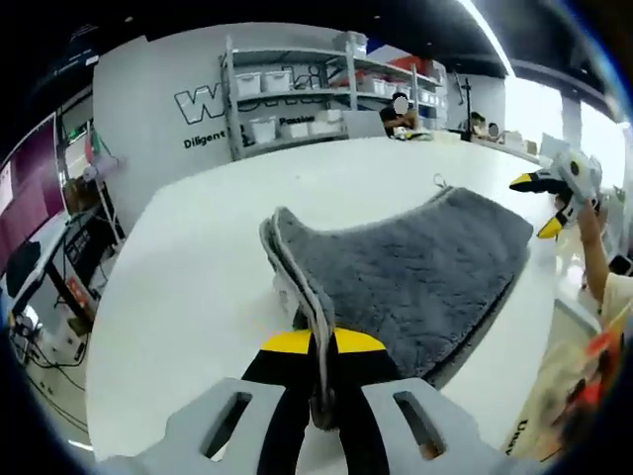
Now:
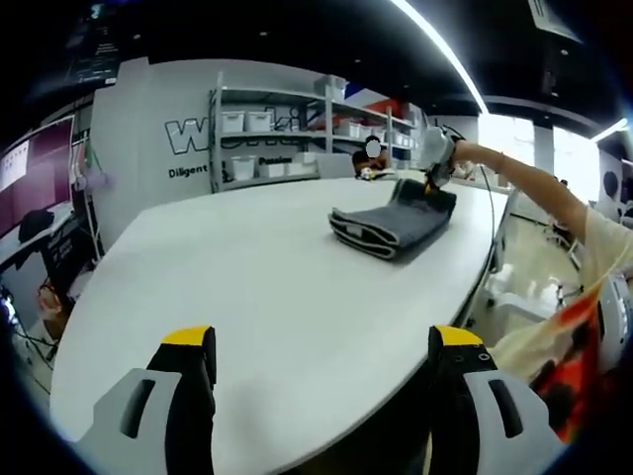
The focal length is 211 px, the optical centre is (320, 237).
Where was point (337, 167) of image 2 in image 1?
[366, 125]
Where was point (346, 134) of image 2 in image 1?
[371, 90]
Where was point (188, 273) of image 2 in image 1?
[219, 299]
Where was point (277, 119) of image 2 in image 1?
[295, 78]
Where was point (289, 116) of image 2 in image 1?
[308, 74]
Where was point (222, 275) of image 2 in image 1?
[269, 303]
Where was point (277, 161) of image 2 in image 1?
[299, 121]
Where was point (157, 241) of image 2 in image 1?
[173, 238]
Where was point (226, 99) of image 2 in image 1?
[238, 62]
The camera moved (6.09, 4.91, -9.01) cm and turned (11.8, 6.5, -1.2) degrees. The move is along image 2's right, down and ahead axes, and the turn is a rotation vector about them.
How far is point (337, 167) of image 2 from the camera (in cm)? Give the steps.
Same point in image 1: (366, 125)
Lens distortion: too large to triangulate
Depth by eye ~ 195.3 cm
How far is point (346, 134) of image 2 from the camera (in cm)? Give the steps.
Same point in image 1: (371, 90)
Lens distortion: too large to triangulate
Depth by eye ~ 296.9 cm
